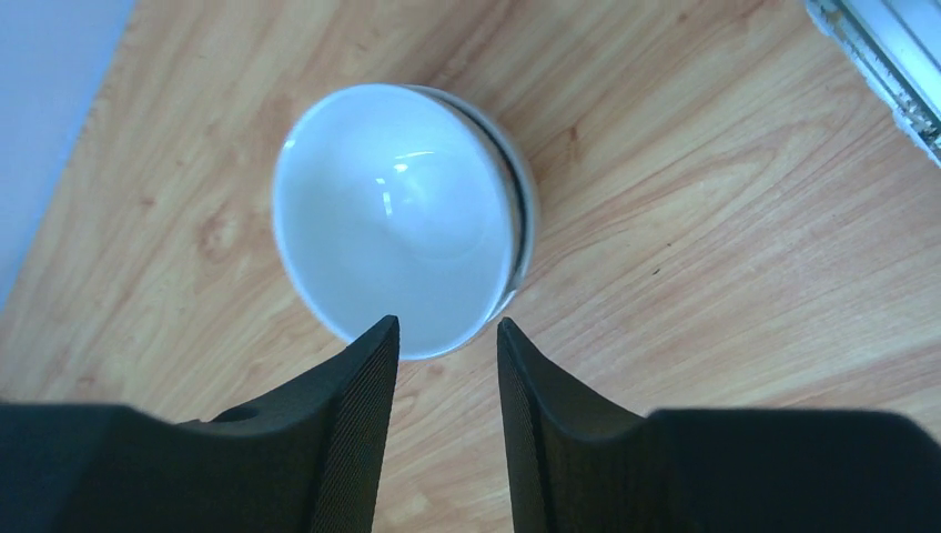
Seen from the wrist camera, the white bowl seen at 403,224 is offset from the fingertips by 3 cm left.
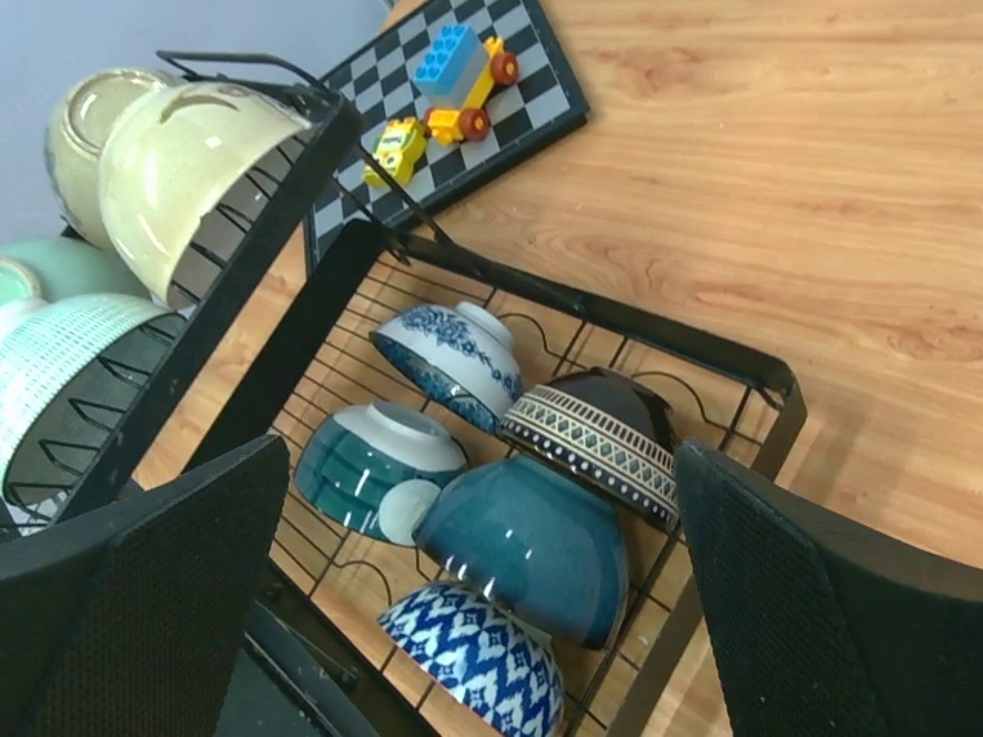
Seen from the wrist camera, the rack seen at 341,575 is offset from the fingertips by 12 cm left.
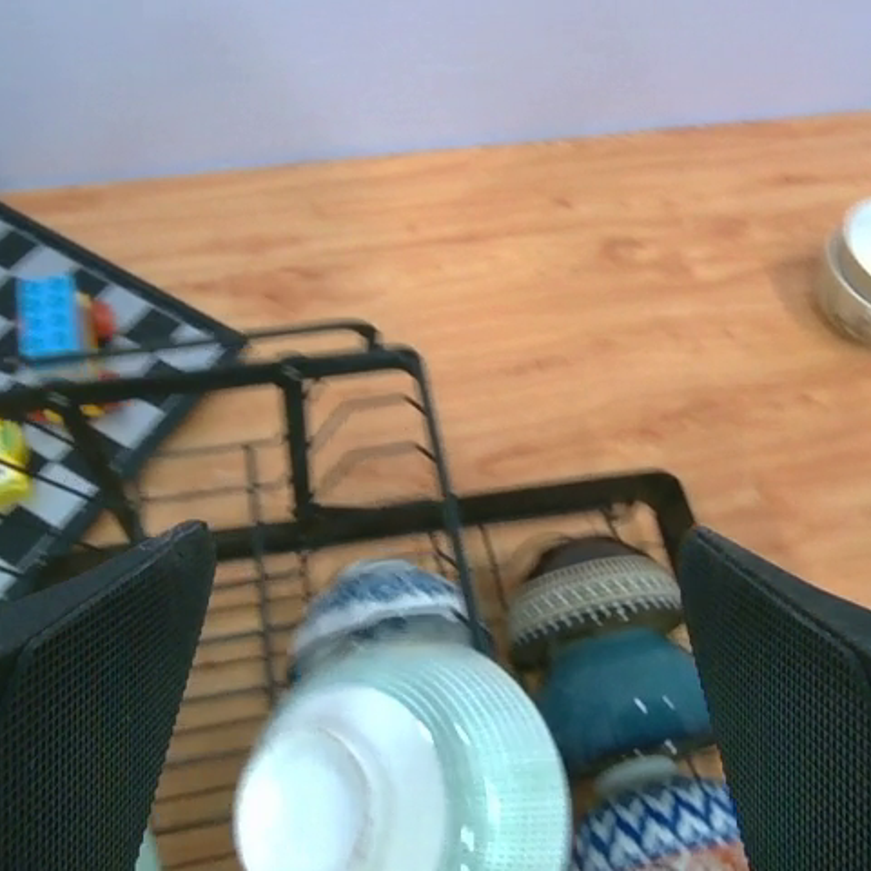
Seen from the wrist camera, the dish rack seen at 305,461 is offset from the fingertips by 7 cm left.
